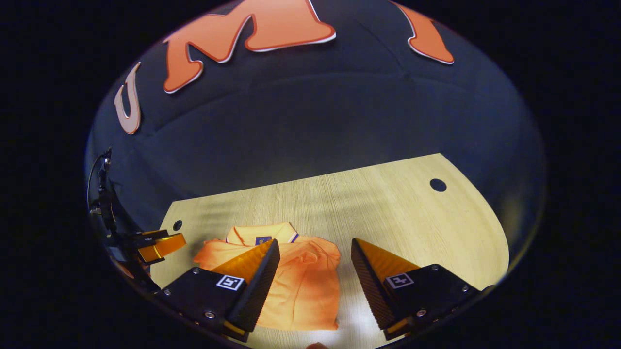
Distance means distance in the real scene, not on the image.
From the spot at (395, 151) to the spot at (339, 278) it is 37 centimetres.
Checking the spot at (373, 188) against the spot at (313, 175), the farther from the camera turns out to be the spot at (313, 175).
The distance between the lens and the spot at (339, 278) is 21 centimetres.
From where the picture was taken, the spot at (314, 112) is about 28 centimetres away.
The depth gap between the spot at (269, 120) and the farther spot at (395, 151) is 9 centimetres.
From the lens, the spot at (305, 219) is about 32 centimetres away.
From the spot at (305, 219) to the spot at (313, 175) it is 15 centimetres.
